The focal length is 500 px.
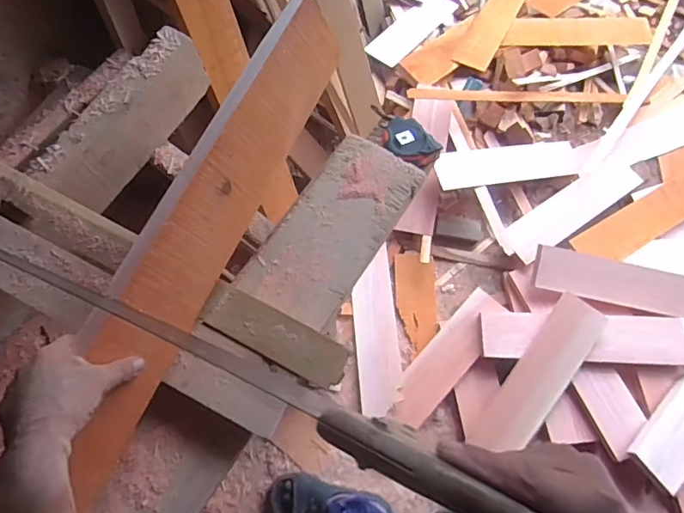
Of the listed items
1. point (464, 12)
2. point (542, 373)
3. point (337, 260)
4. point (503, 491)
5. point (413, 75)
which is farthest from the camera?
point (464, 12)

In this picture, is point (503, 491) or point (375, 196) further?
point (375, 196)

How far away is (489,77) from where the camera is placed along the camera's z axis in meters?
1.44

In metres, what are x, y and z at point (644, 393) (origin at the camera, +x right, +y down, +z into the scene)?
(0.701, 0.311, 1.240)

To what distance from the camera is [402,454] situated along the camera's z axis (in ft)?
0.92

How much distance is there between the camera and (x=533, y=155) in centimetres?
143.9

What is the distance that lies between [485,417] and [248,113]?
989 millimetres

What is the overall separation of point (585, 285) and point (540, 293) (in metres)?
0.11

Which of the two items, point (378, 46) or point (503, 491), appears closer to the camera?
point (503, 491)

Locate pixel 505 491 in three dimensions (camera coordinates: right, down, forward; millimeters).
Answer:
(87, 124, 286)

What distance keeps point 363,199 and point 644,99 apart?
1.25 m

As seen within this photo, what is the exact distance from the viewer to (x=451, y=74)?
1433 mm

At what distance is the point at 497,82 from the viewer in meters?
1.45

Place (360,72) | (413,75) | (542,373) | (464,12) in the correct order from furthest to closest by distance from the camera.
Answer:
(464,12) → (413,75) → (542,373) → (360,72)

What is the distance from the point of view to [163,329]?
0.59 m

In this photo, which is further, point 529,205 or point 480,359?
point 529,205

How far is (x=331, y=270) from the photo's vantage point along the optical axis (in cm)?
69.1

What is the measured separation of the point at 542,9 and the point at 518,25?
0.19 metres

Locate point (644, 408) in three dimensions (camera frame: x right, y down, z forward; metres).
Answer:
(0.695, 0.343, 1.231)

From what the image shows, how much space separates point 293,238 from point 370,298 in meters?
0.68

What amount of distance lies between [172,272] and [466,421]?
93.7 cm

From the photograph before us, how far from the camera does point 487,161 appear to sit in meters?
1.41

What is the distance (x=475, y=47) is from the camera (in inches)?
56.56
